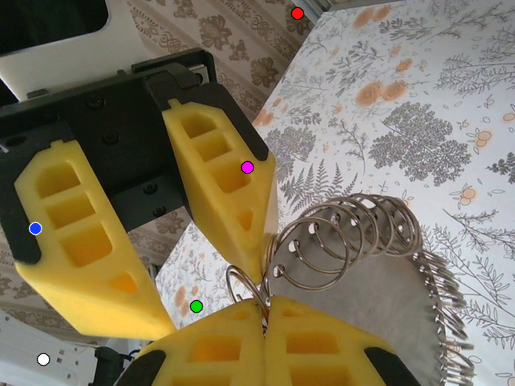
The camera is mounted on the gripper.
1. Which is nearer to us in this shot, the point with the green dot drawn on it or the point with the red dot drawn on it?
the point with the green dot drawn on it
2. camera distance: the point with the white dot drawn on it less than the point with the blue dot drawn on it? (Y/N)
N
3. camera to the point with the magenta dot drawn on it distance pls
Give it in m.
0.100 metres
